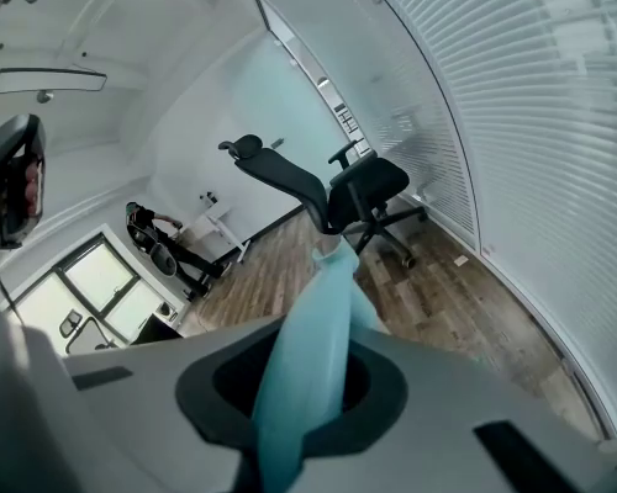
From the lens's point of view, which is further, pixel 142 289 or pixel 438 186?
pixel 142 289

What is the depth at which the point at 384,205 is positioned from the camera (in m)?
1.086

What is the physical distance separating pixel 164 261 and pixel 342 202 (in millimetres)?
2455

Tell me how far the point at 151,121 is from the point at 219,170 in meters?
1.498

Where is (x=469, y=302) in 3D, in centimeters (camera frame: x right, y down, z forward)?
(67.2, 25.1, 63.4)

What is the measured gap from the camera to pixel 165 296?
8.037 ft

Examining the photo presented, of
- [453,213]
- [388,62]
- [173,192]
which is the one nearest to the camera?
[388,62]

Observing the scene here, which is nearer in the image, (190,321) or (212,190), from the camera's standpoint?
(190,321)

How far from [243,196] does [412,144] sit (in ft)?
8.056

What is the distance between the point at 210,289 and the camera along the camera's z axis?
2.642m

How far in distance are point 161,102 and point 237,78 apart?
133.0 cm

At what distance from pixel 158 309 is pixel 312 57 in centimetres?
361.0

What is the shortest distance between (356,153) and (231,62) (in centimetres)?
215.9

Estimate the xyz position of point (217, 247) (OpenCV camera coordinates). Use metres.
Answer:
(-1.649, 0.033, 3.180)

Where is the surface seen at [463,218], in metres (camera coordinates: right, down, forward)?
(0.744, -0.116, 0.738)

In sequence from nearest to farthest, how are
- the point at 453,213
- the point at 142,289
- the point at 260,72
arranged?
1. the point at 453,213
2. the point at 260,72
3. the point at 142,289

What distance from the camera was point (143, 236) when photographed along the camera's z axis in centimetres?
195.2

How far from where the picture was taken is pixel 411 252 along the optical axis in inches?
41.02

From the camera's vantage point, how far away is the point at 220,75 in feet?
5.747

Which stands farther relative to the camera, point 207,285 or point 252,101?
point 207,285

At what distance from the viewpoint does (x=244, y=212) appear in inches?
112.09

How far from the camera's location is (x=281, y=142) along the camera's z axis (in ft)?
7.412

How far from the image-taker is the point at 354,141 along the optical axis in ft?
3.709
